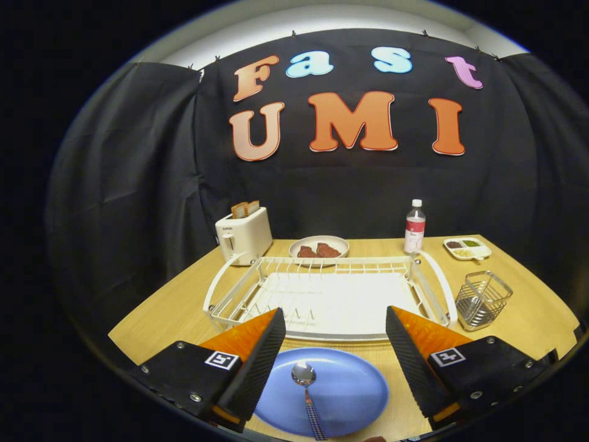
Taking depth into account, the white toaster seen at (243, 235) and the wooden tabletop seen at (180, 313) are thirty-one centimetres apart.
The small white divided tray seen at (467, 248) lies at roughly forty-six centimetres from the camera.
From the lens, the white toaster seen at (243, 235) is about fifty-seven centimetres away.
The z-distance from the camera to the pale dish seen at (318, 247) is sixty-seven centimetres.
Looking through the camera, the wooden tabletop seen at (180, 313) is about thirty-seven centimetres away.
